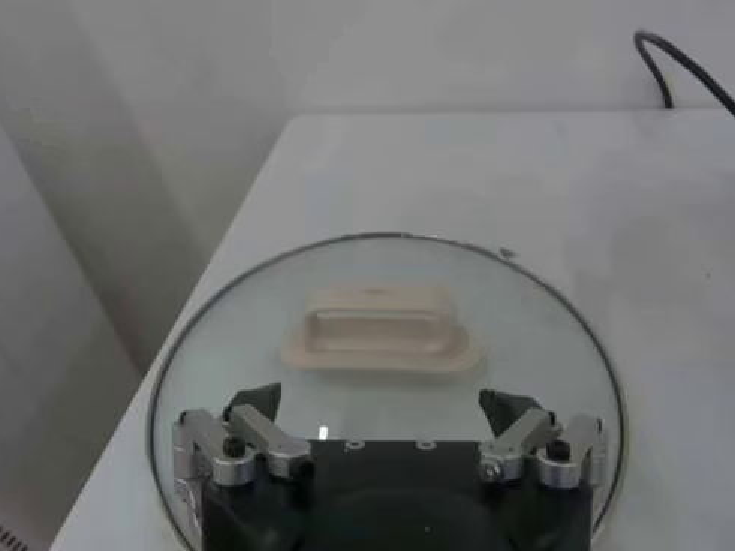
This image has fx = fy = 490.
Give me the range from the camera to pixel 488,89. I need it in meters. 0.584 m.
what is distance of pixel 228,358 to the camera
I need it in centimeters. 32.6 cm.
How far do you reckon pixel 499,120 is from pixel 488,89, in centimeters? 4.3 cm.
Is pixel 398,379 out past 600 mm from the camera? No.
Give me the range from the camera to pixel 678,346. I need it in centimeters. 31.8 cm.
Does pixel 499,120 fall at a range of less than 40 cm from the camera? No.
